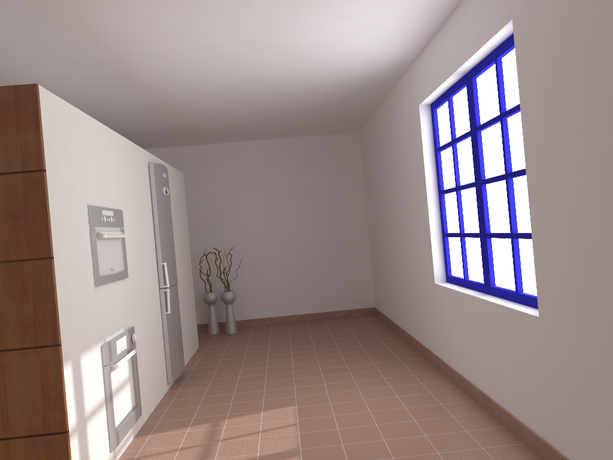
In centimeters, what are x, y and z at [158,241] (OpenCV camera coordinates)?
(-124, 9, 443)

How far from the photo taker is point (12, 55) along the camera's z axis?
11.1ft

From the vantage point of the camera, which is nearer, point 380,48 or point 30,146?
point 30,146

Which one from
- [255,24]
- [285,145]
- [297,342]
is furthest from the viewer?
[285,145]

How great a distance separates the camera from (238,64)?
3.97 meters

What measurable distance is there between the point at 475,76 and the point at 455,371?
207 centimetres

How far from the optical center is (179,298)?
526 cm

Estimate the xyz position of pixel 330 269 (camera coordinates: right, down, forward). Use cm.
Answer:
(33, 54, 722)

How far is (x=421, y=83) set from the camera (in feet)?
13.5

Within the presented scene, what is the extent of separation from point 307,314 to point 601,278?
5383mm

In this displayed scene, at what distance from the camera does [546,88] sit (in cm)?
228

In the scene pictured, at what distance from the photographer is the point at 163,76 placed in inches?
160

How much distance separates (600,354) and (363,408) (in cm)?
181

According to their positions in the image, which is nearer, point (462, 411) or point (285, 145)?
point (462, 411)

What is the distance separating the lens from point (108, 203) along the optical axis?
3.29 m

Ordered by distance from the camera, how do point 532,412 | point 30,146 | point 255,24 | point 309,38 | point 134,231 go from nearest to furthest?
point 30,146 < point 532,412 < point 255,24 < point 309,38 < point 134,231

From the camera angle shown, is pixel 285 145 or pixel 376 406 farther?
pixel 285 145

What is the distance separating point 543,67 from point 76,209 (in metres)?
2.35

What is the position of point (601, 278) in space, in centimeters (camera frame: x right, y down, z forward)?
(112, 18, 201)

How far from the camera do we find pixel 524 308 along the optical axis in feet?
9.20

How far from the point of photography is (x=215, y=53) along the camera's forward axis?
3678 millimetres

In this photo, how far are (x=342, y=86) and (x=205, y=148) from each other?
2.87 m

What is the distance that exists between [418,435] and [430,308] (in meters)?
1.57
